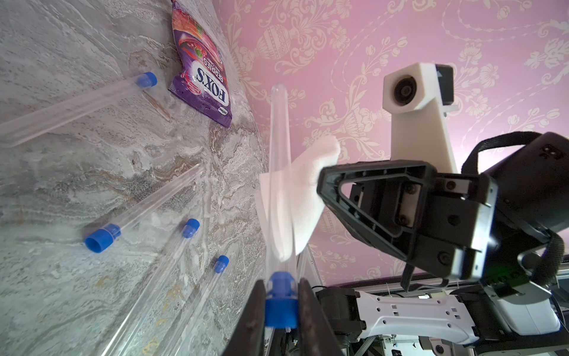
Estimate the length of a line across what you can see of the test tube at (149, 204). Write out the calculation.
Real size ≈ 15.5 cm
Edge pixels: (88, 248), (201, 167)
Apparent size = √((201 − 88)² + (248 − 167)²) = 139 px
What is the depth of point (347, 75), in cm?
55.5
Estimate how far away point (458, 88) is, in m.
0.511
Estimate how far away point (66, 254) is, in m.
0.148
